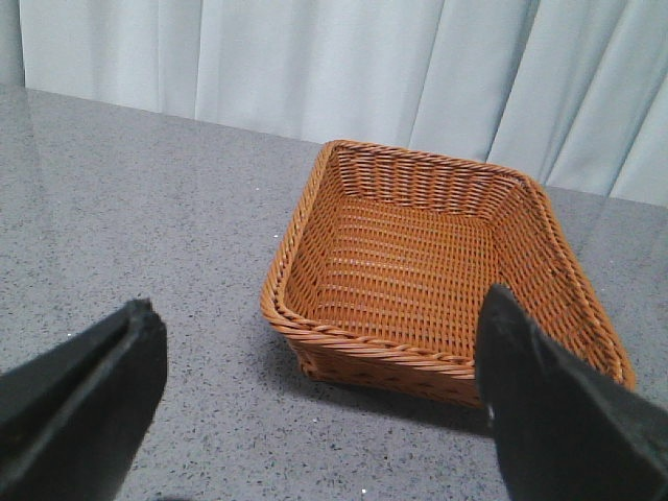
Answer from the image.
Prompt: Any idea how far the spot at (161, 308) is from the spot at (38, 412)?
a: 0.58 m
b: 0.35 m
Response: b

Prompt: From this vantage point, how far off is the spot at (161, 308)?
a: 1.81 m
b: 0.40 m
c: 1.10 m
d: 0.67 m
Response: b

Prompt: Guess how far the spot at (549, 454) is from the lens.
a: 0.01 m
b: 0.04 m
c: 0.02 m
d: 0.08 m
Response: d

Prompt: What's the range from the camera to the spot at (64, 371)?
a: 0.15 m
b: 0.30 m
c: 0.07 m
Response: c

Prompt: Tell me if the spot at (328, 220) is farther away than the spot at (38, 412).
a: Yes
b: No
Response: a

